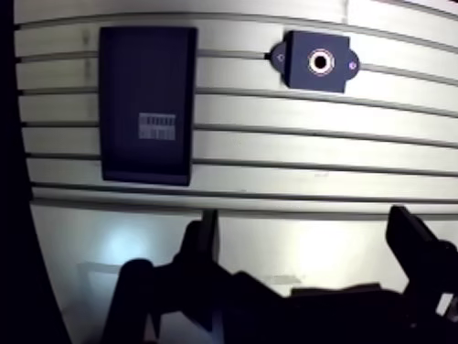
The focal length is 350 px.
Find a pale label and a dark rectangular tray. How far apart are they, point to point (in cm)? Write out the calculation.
Pale label: pixel (158, 124), depth ≈ 46.1 cm
Dark rectangular tray: pixel (145, 72), depth ≈ 43.3 cm
Difference across the image ≈ 6.8 cm
Depth difference = 46.1 − 43.3 = 2.8 cm
Straight-line distance = √(difference across the image² + depth difference²) = √(6.8² + 2.8²) = 7.4 cm
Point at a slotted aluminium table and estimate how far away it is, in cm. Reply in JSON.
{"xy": [314, 155], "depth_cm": 49.2}
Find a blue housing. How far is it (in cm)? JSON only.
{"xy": [316, 61], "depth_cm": 42.7}
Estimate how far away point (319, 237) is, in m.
0.53
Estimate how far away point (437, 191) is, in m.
0.52
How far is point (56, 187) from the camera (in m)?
0.50
